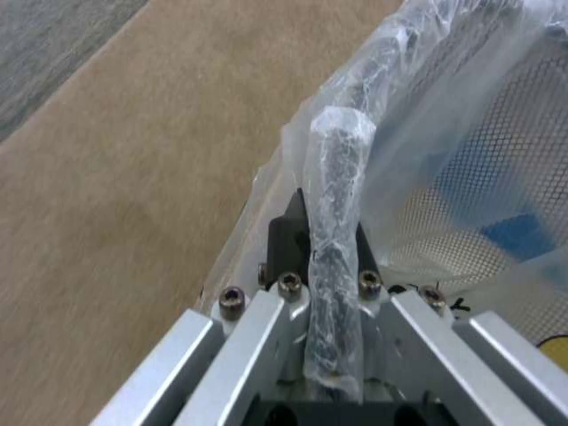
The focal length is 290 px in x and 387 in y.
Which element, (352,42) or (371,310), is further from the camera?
(352,42)

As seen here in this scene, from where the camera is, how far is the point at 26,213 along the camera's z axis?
0.348 metres

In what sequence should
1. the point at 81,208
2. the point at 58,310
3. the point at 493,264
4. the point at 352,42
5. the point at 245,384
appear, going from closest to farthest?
the point at 245,384 < the point at 493,264 < the point at 58,310 < the point at 81,208 < the point at 352,42

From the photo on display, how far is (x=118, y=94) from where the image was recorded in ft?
1.484

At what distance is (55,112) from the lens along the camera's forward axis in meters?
0.408

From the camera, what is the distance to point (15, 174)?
1.183 ft

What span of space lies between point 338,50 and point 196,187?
45.2 cm

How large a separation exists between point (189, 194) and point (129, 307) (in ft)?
0.468

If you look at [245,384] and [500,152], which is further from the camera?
[500,152]

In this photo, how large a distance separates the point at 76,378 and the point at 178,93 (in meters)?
0.347

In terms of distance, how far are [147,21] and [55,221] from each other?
331 mm

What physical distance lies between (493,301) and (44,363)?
0.437 metres

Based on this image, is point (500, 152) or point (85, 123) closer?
point (500, 152)

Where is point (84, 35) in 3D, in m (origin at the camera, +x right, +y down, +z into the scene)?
(-0.343, -0.229, 0.479)

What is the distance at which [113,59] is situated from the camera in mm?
474

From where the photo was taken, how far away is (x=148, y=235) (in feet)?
1.268

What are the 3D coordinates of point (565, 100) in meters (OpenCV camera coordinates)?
(0.152, -0.046, 0.153)

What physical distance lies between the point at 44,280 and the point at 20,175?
0.118 m

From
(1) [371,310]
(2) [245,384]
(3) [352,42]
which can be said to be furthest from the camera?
(3) [352,42]

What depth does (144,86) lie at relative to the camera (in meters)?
0.474

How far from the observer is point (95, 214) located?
374mm

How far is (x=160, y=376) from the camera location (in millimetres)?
69

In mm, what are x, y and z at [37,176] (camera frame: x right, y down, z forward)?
(-325, -38, 368)
